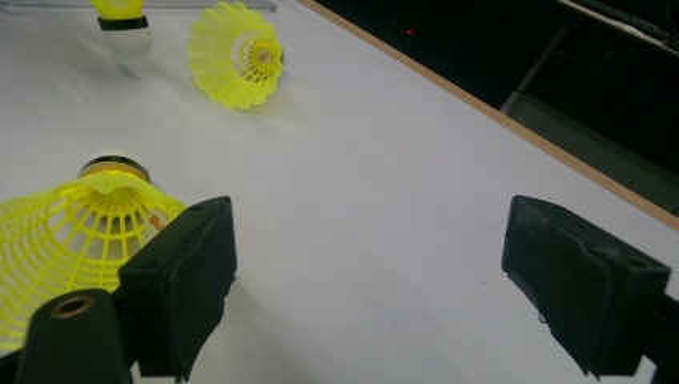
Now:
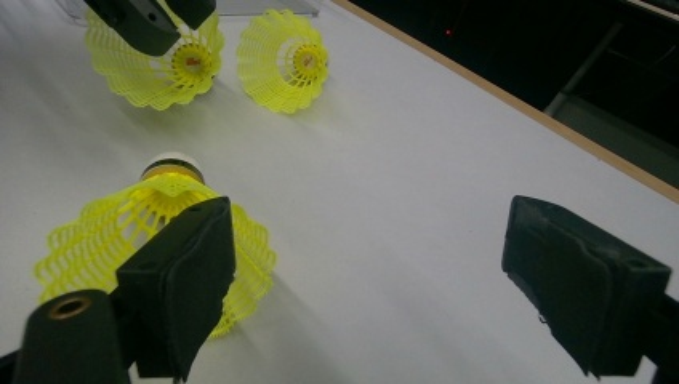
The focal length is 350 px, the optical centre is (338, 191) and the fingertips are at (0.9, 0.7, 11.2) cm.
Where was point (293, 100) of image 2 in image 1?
[249, 95]
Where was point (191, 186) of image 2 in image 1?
[131, 184]
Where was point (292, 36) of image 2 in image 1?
[246, 30]
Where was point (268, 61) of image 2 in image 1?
[221, 56]
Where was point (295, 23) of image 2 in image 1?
[248, 17]
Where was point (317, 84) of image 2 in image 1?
[273, 79]
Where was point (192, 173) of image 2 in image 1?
[136, 170]
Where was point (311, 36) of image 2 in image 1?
[265, 30]
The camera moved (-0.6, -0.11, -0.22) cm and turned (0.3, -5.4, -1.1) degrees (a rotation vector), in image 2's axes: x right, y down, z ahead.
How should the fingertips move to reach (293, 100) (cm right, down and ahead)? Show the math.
Same point in image 1: (249, 95)
Lens distortion: small
With the camera's turn undone = (249, 95) rotated by (-0.3, 5.4, 1.1) degrees = (285, 97)
Disparity in x = 285 - 293 = -8 px, too small to triangulate
Depth by eye ~ 25.1 cm
Right of the camera = (x - centre x) * depth / focal length = (293 - 338) * 25.1 / 350 = -3.2 cm
Down from the camera = (y - centre y) * depth / focal length = (100 - 191) * 25.1 / 350 = -6.5 cm
From the fingertips = (right, down, depth) - fingertips = (-3.2, -6.5, 25.1) - (0.9, 0.7, 11.2) = (-4.1, -7.2, 13.9) cm
Would the fingertips close on that exact spot? no
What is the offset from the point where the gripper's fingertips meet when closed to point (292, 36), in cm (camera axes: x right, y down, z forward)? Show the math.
Same point in image 1: (246, 30)
Lens distortion: small
With the camera's turn undone = (246, 30) rotated by (-0.3, 5.4, 1.1) degrees = (284, 34)
Disparity in x = 284 - 292 = -8 px, too small to triangulate
Depth by eye ~ 24.4 cm
Right of the camera ~ -3.3 cm
Down from the camera ~ -11.0 cm
From the fingertips = (right, down, depth) - fingertips = (-3.3, -11.0, 24.4) - (0.9, 0.7, 11.2) = (-4.2, -11.7, 13.2) cm
Would the fingertips close on that exact spot? no
